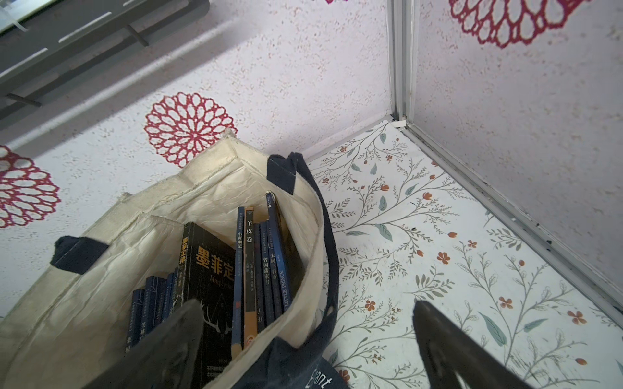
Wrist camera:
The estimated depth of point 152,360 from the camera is 6.7cm.
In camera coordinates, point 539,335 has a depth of 24.9cm.
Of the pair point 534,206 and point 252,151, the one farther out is point 534,206.
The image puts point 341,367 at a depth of 29.2cm.
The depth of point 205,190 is 29.2cm.
